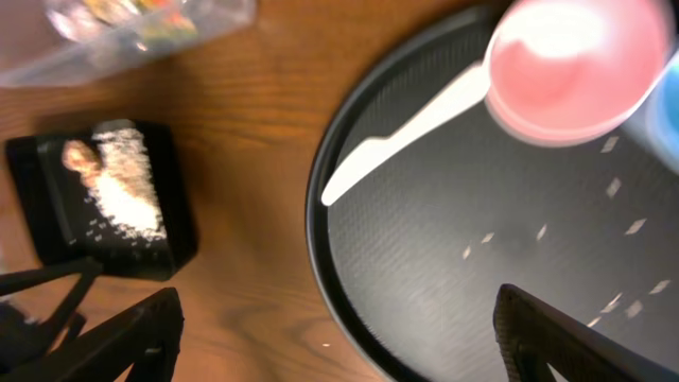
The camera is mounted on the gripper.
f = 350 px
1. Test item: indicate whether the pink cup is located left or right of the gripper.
right
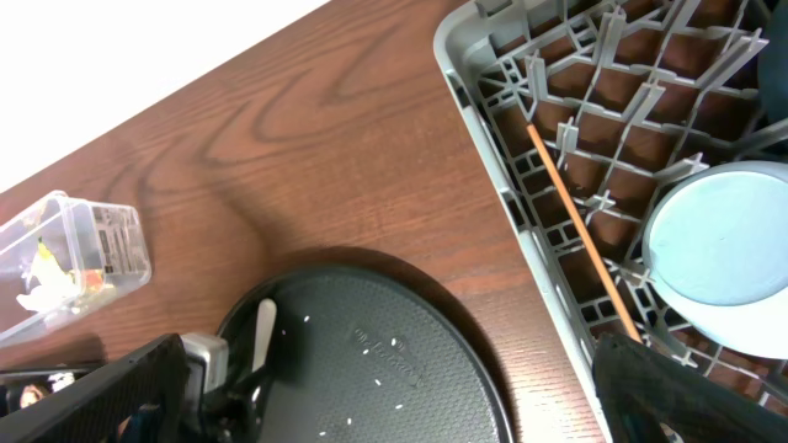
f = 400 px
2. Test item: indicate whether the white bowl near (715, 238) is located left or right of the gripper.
right
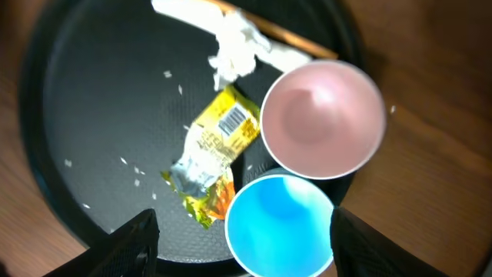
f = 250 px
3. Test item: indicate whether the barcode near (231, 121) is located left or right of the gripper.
left
